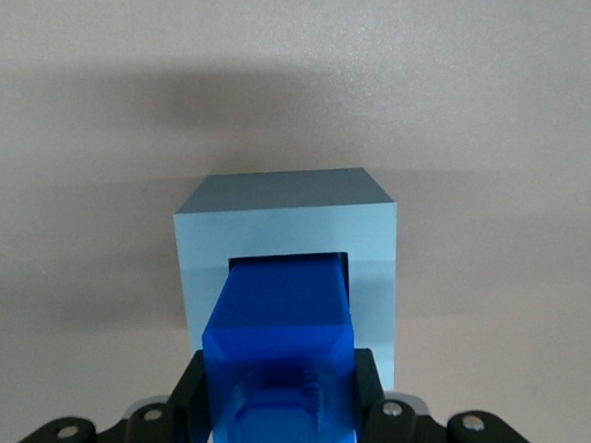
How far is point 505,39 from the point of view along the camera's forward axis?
0.772ft

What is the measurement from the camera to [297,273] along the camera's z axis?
174mm

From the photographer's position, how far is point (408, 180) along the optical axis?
258mm

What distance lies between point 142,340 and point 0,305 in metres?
0.086

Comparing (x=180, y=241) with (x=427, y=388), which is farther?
(x=427, y=388)

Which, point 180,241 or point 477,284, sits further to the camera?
point 477,284

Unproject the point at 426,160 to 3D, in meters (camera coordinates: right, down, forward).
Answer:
(0.076, -0.036, 0.254)

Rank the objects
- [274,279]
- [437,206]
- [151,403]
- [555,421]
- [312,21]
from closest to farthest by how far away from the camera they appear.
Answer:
[151,403]
[274,279]
[312,21]
[437,206]
[555,421]

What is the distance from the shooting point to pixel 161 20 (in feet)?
0.755

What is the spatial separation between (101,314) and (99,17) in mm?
171

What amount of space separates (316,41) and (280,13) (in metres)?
0.024

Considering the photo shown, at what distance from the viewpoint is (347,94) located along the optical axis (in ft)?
0.796

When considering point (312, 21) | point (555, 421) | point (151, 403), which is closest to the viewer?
point (151, 403)

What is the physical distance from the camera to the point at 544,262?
0.275 m

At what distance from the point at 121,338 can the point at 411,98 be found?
0.228 meters

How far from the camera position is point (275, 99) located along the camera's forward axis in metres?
0.243

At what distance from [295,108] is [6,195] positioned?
17.0 centimetres

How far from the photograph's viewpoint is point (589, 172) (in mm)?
258

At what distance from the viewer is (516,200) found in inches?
10.34

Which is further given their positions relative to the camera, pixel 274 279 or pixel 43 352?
pixel 43 352

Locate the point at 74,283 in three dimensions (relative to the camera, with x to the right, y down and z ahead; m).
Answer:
(-0.133, 0.037, 0.272)

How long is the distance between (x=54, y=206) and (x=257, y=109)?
0.422 ft

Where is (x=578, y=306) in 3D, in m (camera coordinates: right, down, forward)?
(0.187, 0.056, 0.285)
